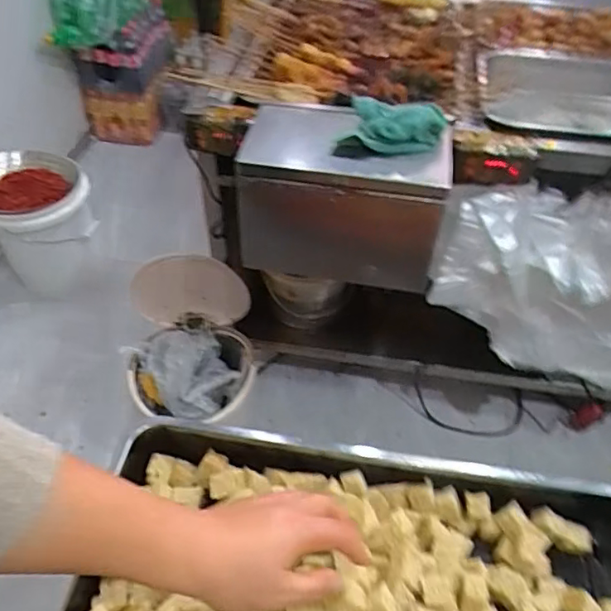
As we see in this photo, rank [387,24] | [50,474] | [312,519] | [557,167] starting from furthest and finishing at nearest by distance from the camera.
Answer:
1. [387,24]
2. [557,167]
3. [312,519]
4. [50,474]

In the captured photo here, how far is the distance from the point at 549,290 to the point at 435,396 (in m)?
0.572

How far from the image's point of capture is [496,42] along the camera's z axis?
45.66 inches

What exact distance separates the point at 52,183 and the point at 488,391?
135.9 centimetres

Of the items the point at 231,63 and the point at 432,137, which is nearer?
the point at 432,137

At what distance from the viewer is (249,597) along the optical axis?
16.11 inches

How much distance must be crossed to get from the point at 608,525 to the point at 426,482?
200mm

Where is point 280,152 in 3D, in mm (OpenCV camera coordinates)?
(-39, -235, 882)

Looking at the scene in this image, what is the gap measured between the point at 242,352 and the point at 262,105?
1.565 ft

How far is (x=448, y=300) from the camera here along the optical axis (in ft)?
3.463

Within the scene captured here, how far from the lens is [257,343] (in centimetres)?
151.3

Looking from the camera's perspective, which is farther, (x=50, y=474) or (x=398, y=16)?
(x=398, y=16)

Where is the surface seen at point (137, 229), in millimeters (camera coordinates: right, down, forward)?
(-583, -263, 1991)

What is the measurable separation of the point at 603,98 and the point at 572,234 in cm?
26.2

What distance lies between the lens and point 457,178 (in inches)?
37.64

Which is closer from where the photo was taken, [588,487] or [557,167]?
[588,487]

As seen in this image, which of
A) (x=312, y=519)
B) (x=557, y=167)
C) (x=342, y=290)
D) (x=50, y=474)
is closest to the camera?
(x=50, y=474)

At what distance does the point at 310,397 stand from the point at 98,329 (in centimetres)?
65.9

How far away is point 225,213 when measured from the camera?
1168 millimetres

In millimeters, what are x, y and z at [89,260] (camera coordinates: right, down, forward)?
(-741, -155, 1965)

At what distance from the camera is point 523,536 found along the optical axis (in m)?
0.611

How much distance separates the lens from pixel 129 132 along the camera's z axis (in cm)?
242.9

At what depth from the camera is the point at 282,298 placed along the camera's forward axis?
1.395 metres
